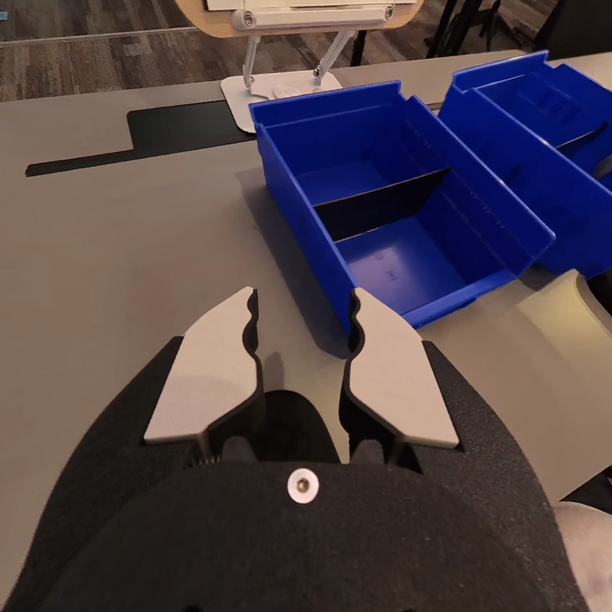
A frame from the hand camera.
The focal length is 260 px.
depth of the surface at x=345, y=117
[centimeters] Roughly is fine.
Looks like 35 cm.
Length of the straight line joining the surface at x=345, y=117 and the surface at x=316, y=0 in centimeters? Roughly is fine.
The distance is about 13 cm.
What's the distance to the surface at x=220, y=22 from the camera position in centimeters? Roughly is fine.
30 cm or so.
